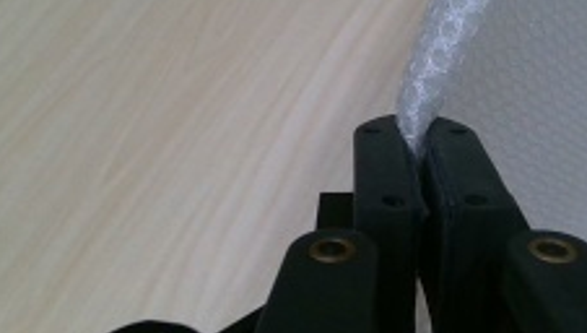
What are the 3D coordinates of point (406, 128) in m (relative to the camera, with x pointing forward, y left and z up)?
(0.109, -0.022, 0.007)

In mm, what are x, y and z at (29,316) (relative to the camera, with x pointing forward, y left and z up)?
(297, 128, -73)

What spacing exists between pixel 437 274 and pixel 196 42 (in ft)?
0.866

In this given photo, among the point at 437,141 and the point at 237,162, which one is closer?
the point at 437,141

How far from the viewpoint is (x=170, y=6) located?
336mm

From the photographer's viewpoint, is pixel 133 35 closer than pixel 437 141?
No

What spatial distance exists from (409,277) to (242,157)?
0.693 ft

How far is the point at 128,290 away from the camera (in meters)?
0.285

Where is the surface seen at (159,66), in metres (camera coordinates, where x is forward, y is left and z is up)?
(0.323, 0.072, 0.055)

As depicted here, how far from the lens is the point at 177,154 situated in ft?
0.987

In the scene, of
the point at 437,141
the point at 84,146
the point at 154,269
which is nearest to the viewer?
the point at 437,141

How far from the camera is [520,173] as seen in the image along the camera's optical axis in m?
0.157

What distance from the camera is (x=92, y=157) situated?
317mm

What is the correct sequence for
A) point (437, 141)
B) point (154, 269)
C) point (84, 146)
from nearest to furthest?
point (437, 141) → point (154, 269) → point (84, 146)

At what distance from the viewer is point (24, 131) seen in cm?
33.7

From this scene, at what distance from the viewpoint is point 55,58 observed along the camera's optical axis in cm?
34.8

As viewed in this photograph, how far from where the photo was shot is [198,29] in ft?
1.062

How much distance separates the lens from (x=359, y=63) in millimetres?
286

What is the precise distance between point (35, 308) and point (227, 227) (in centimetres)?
10.5

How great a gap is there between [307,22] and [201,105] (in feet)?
0.235

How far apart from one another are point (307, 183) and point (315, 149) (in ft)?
0.057

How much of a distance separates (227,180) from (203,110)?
0.141 feet

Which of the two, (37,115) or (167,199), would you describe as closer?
(167,199)
